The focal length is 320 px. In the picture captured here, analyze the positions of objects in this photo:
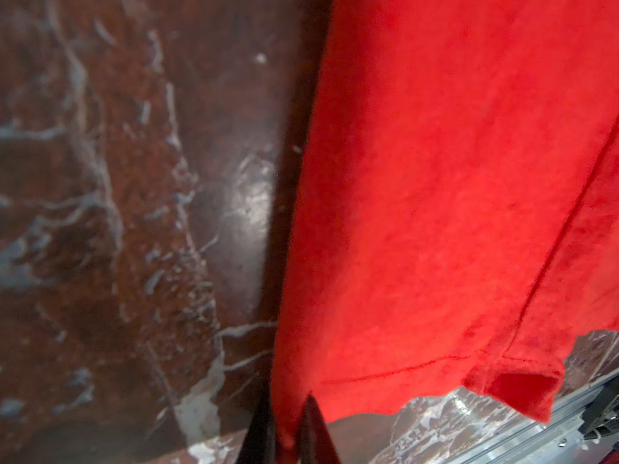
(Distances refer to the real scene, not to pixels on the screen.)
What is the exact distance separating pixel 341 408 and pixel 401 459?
3.60 inches

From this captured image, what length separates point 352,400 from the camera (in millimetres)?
107

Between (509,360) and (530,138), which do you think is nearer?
(530,138)

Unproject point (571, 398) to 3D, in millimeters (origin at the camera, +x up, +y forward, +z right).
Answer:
(-127, 278, 213)

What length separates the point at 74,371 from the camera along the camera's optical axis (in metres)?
0.06

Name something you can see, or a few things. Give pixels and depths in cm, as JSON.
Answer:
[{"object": "red cloth", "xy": [475, 171], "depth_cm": 7.8}]

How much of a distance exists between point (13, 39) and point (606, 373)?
0.41 metres

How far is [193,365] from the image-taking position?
0.243ft

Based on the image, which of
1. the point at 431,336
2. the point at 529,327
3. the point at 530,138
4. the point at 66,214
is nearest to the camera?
the point at 66,214

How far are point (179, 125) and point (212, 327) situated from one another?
0.04 metres

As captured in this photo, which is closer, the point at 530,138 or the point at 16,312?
the point at 16,312

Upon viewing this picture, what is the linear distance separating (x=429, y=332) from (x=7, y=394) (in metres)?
0.11

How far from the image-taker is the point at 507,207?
0.300 ft

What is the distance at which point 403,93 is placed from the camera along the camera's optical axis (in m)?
0.06

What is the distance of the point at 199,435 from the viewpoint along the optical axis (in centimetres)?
8.7

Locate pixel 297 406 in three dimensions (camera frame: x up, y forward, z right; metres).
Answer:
(-0.043, 0.085, -0.003)

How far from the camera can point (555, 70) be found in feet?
0.24

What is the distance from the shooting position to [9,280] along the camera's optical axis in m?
0.05
